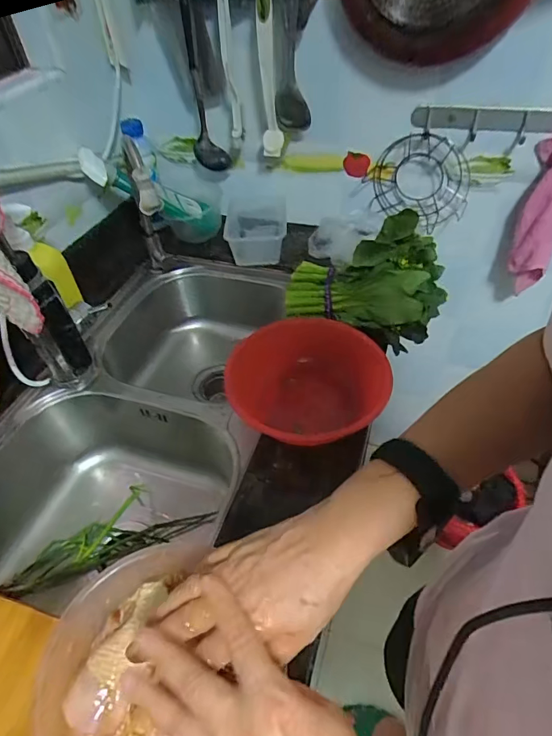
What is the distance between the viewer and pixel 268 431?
0.50 m

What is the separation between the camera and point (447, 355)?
3.843 ft

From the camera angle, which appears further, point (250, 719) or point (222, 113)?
point (222, 113)

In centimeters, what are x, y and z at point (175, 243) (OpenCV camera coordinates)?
(-21.5, -26.6, 92.4)

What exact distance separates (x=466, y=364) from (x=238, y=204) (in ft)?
2.39

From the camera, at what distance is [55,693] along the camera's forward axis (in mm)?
328

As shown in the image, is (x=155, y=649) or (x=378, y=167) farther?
(x=378, y=167)

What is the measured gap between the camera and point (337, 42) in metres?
0.65

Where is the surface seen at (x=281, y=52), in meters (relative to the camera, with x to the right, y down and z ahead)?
(0.008, -0.521, 0.720)

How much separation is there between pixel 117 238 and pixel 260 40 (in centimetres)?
42.7

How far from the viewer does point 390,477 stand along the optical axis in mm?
303

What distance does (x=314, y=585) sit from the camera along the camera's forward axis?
0.931 ft

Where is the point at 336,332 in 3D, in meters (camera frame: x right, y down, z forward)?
(0.086, -0.050, 0.619)

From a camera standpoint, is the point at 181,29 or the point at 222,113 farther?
the point at 222,113

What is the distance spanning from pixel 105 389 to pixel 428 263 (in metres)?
0.53

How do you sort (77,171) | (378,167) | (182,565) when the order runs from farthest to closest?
(378,167), (77,171), (182,565)

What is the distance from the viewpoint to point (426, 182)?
2.961 ft

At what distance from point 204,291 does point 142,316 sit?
0.15 meters

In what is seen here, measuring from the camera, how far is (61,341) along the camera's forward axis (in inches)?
24.55

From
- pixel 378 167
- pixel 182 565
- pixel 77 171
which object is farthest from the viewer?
pixel 378 167

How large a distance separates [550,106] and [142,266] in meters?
0.81

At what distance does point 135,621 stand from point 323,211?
0.93m

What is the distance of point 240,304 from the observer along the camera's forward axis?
95.3 cm
